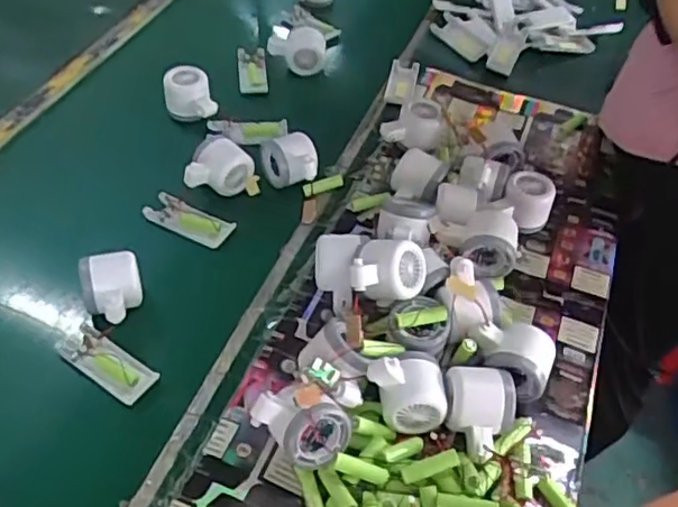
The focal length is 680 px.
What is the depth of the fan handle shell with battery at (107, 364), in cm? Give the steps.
Edges: (64, 337), (145, 392)
Physical size ≈ 9.5 cm
Apparent size = √((145 − 64)² + (392 − 337)²) = 98 px
Distance from the camera = focal length × physical size ÷ apparent size = 680 × 9.5 ÷ 98 = 65.9 cm
